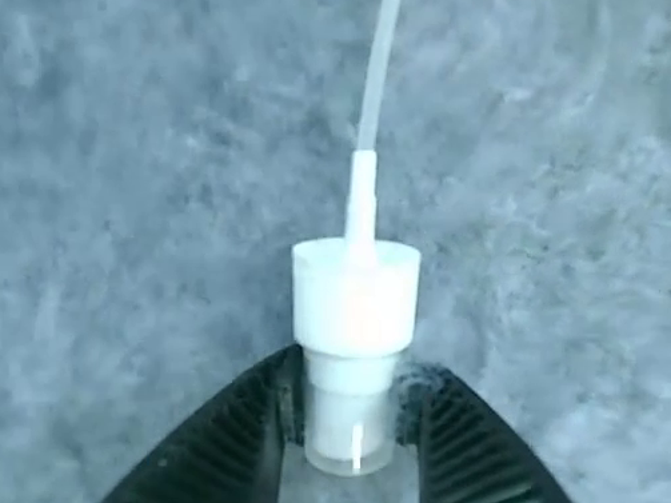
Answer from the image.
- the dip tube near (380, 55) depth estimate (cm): 11
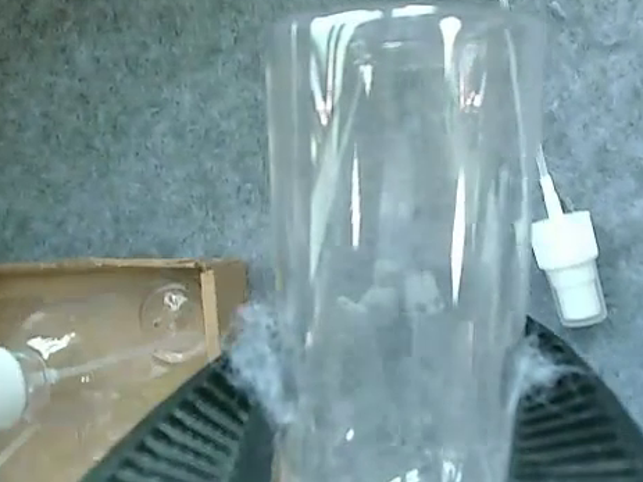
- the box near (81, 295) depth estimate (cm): 29
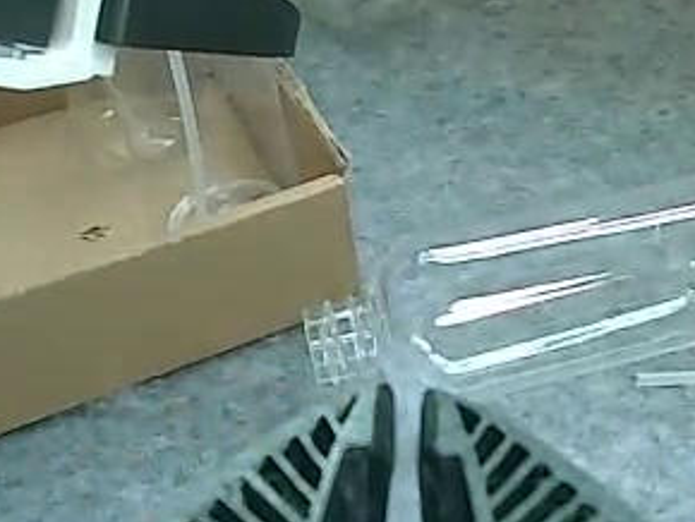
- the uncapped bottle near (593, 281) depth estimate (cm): 28
